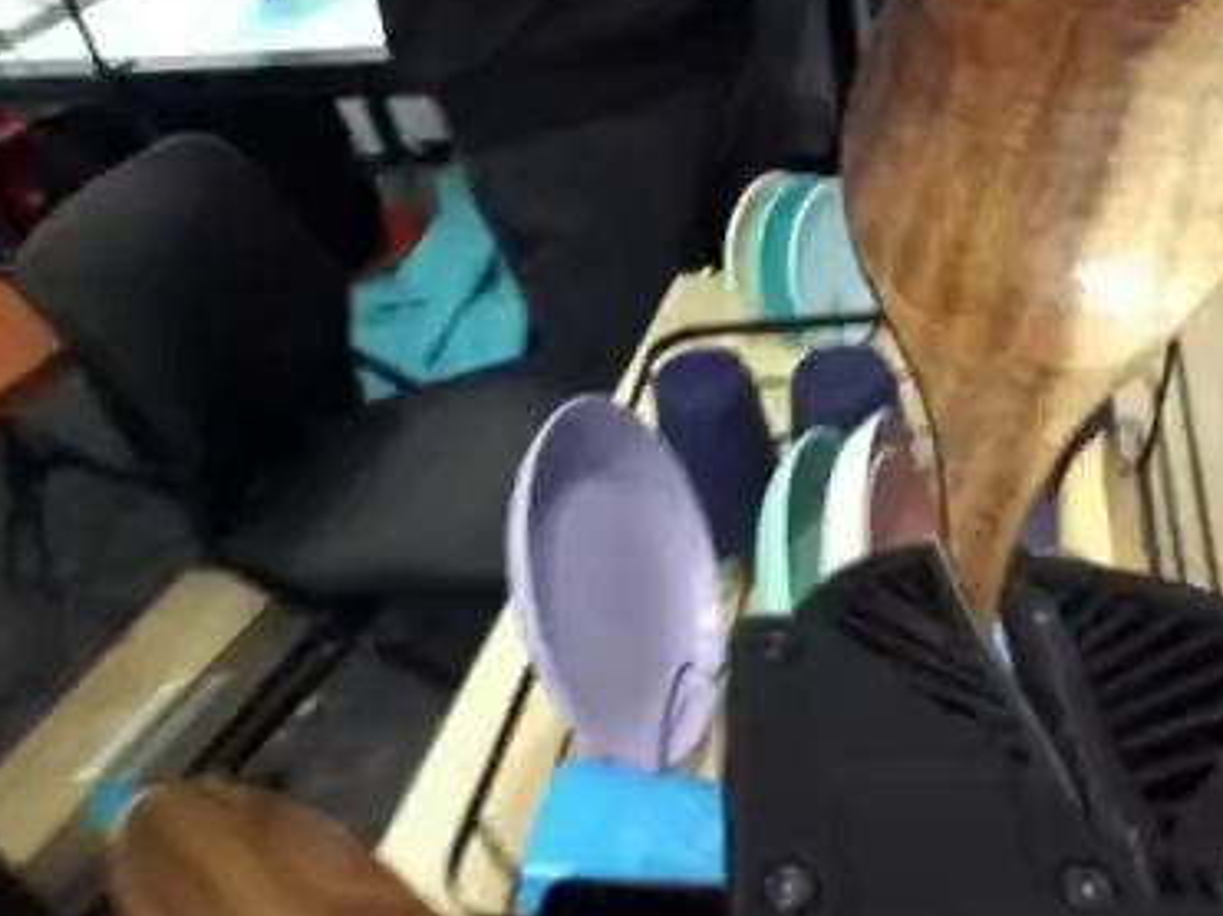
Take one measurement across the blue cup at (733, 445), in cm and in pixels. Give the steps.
Physical size ≈ 4.8 cm
Edge pixels: (686, 468), (766, 430)
Size in the image = √((766 - 686)² + (468 - 430)²) = 89 px
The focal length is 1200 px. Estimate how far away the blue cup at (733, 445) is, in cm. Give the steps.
Depth = focal length × physical size / size in the image = 1200 × 4.8 / 89 = 64.7 cm
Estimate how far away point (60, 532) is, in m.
2.473
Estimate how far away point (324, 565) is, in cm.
149.5
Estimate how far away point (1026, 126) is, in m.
0.196
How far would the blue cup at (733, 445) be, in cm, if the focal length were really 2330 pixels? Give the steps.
Depth = focal length × physical size / size in the image = 2330 × 4.8 / 89 = 125.7 cm
